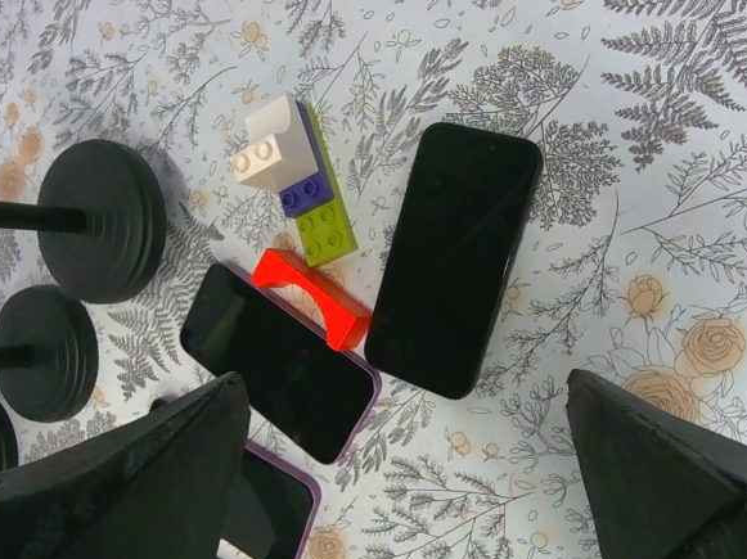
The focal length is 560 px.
[request] How far do I need to slide sideways to line up with the black phone near <475, 174> in inches?
[reply] 1.4 inches right
[request] How far do I need to slide sideways to line up with the red curved block near <282, 269> in inches?
[reply] 3.0 inches left
[request] How far do I need to slide sideways to line up with the black holder near <97, 217> in inches?
[reply] 8.3 inches left
[request] How far do I need to slide sideways to line up with the green block near <327, 237> in inches?
[reply] 2.0 inches left
[request] In the approach direction, what's the distance between the fingertips and the black holder near <97, 217> in inches?
[reply] 8.2 inches
[request] How far forward until the jaws are level with the green block near <327, 237> in inches?
[reply] 6.7 inches
[request] I need the approach-axis distance from the fingertips to the red curved block near <282, 269>. (in inches)
[reply] 6.1 inches
